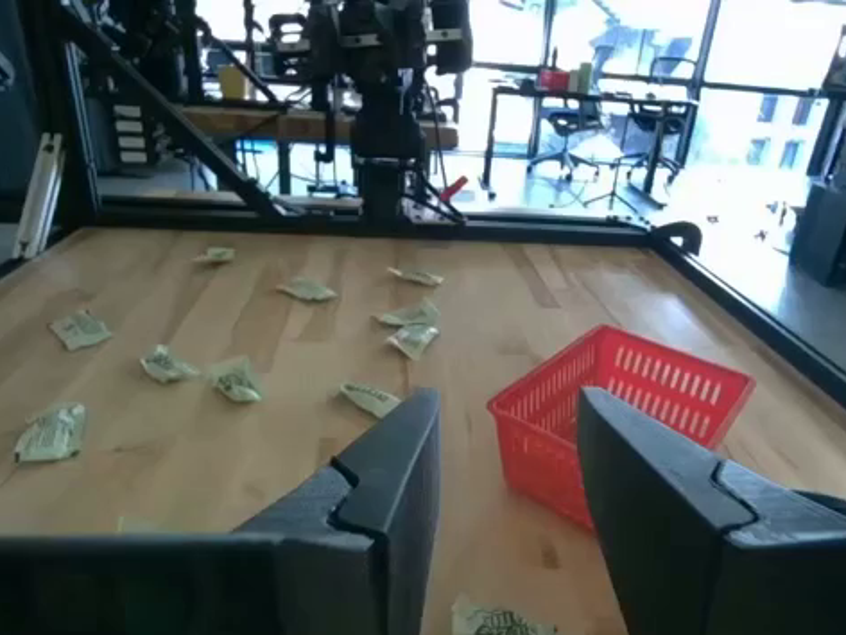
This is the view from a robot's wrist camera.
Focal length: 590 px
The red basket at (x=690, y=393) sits 32 cm from the gripper's fingertips.
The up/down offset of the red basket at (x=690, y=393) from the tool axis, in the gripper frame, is 13 cm down.
